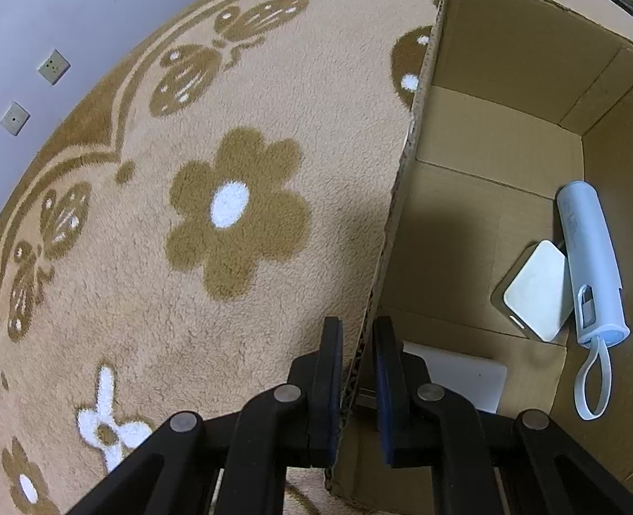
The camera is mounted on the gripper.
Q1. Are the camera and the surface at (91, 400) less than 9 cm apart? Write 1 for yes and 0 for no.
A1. 0

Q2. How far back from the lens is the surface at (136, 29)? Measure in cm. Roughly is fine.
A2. 32 cm or so.

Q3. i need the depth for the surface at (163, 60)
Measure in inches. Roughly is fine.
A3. Estimated at 12 in.

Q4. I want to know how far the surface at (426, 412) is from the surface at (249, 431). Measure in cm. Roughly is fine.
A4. Looks like 4 cm.

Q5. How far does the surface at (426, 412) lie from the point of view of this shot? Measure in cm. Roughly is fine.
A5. Roughly 7 cm from the viewpoint.

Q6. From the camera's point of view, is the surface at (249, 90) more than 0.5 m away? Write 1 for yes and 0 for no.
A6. 0

